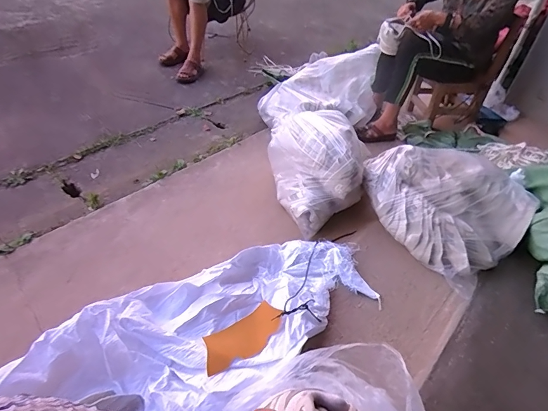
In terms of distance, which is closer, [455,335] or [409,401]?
[409,401]

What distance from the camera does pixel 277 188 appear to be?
1.496 m

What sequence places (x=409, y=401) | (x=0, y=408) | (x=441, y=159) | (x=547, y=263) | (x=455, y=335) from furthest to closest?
(x=441, y=159) > (x=547, y=263) > (x=455, y=335) > (x=409, y=401) > (x=0, y=408)

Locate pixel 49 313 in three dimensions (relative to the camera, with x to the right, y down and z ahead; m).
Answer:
(-0.637, 0.307, 1.056)

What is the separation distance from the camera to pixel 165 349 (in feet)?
3.074

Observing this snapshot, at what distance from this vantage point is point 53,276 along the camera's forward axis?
1130 mm

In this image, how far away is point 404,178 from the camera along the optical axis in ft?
4.239

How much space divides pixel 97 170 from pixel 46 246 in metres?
0.467

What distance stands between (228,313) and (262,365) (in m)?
0.183

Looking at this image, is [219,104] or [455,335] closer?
[455,335]

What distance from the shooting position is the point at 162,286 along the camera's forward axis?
1.088m

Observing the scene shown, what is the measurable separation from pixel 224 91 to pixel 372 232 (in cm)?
142.5

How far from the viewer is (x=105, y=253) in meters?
1.205

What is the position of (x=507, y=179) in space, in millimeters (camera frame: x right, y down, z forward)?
(810, -89, 1292)

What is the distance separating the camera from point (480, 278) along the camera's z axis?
1.196 metres

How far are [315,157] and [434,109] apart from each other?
3.357 ft

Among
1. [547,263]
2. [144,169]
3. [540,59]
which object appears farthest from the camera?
[540,59]

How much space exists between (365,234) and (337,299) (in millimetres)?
326

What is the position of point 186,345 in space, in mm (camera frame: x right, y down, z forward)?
(-221, 357, 944)

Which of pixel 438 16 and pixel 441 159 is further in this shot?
pixel 438 16

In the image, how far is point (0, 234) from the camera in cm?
129.3

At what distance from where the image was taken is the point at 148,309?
1.020 metres

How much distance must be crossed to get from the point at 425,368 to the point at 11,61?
277.5 centimetres
